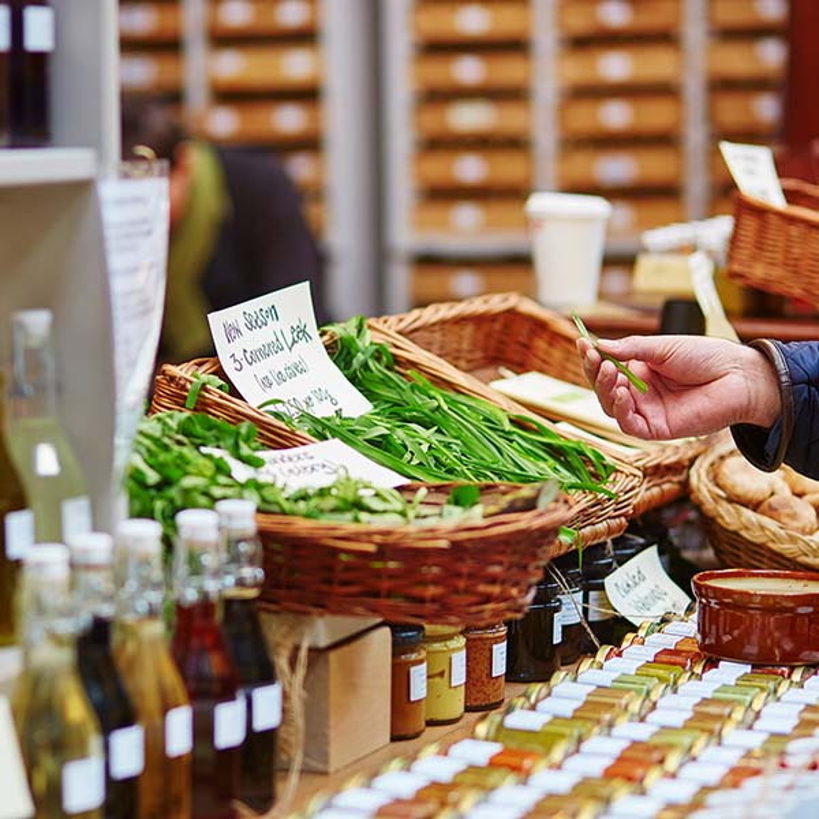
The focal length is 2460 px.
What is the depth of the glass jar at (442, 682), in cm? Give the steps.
Edge pixels: (443, 625), (445, 725)
Physical size ≈ 11.7 cm
Apparent size = √((445 − 443)² + (725 − 625)²) = 100 px
Distance = focal length × physical size ÷ apparent size = 2460 × 11.7 ÷ 100 = 287.8 cm
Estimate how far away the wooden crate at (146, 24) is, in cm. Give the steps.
Edge pixels: (118, 21), (181, 21)
Physical size ≈ 30.7 cm
Apparent size = 181 − 118 = 63 px
Distance = focal length × physical size ÷ apparent size = 2460 × 30.7 ÷ 63 = 1198.8 cm
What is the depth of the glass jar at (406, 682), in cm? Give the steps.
Edge pixels: (408, 625), (408, 740)
Physical size ≈ 13.1 cm
Apparent size = 740 − 625 = 115 px
Distance = focal length × physical size ÷ apparent size = 2460 × 13.1 ÷ 115 = 280.2 cm
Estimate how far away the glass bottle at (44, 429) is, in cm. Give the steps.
Edge pixels: (16, 312), (63, 542)
Physical size ≈ 21.5 cm
Apparent size = √((63 − 16)² + (542 − 312)²) = 235 px
Distance = focal length × physical size ÷ apparent size = 2460 × 21.5 ÷ 235 = 225.1 cm
